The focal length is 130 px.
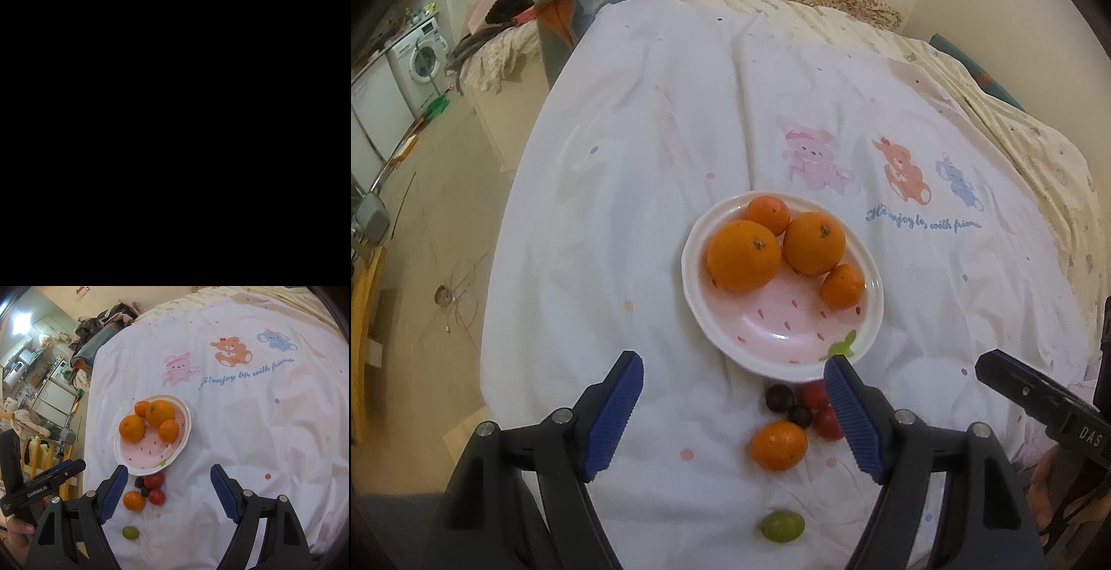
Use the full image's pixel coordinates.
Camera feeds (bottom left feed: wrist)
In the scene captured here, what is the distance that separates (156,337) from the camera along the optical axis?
454mm

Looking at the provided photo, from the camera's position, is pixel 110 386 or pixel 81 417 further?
pixel 81 417

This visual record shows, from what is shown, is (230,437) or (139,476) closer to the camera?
(230,437)

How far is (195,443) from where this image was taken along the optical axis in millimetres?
241

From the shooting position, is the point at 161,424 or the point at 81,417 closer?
the point at 161,424

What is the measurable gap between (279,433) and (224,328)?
1.301ft

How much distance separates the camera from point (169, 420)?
0.257m

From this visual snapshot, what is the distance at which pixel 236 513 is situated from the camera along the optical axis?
60mm

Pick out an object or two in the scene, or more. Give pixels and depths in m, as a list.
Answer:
- loose small orange [133, 500]: 0.224 m
- green grape [130, 533]: 0.193 m

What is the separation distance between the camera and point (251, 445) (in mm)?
190

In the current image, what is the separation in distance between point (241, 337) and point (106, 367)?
511mm

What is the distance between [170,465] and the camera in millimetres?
250

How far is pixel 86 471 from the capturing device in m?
0.329

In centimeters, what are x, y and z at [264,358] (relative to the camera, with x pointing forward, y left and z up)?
(23.1, -23.2, 17.7)

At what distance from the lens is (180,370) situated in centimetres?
34.8

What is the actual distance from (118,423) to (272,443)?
0.367m

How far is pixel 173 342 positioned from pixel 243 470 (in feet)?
1.525

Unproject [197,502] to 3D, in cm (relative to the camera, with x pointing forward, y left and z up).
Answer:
(19.2, -4.5, -11.4)
